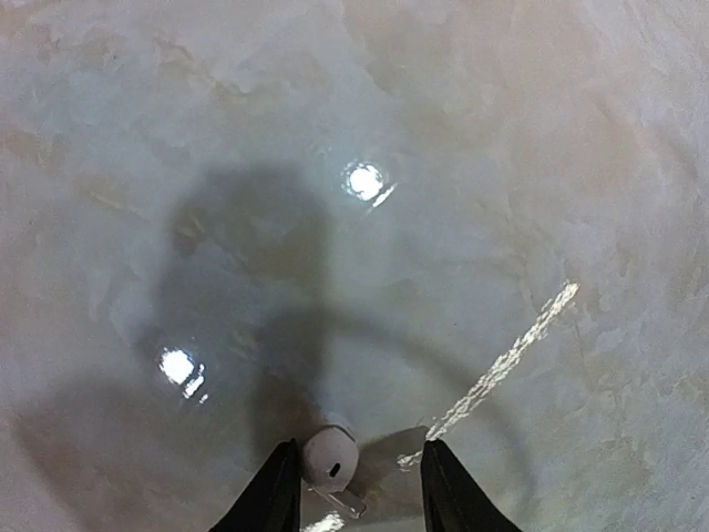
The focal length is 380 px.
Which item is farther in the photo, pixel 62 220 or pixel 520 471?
pixel 520 471

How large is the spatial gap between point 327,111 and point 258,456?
0.09m

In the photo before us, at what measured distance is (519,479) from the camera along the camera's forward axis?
10.7 centimetres

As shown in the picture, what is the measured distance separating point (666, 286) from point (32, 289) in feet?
0.68

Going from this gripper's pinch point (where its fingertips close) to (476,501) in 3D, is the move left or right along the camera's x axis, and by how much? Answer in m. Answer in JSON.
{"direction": "right", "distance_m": 0.022}

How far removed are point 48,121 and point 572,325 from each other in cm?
16.4

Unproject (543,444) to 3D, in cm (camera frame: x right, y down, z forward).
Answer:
(6.3, 6.0, 10.6)

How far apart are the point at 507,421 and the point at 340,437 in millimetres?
52

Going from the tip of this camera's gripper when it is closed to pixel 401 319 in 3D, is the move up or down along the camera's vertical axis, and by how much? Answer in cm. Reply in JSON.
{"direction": "up", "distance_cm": 3.9}

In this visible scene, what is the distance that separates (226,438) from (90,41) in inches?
4.62

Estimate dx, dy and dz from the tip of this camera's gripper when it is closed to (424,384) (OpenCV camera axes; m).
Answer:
(0.017, -0.021, 0.004)

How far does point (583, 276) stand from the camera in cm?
10.0

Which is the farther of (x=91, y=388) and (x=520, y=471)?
(x=520, y=471)

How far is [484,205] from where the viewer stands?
0.09 metres

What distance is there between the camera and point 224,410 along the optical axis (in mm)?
91

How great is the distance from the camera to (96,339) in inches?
3.32

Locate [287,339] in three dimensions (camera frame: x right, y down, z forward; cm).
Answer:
(-1.7, 1.8, 9.1)

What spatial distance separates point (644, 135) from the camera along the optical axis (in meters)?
0.10

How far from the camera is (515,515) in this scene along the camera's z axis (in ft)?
0.36

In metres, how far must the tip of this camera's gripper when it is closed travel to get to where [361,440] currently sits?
0.006

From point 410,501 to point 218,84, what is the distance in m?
0.13

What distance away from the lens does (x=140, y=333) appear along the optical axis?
0.282 feet

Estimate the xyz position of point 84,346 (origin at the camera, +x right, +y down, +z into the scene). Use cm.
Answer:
(-7.5, 2.3, 8.4)

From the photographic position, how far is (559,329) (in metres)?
0.10
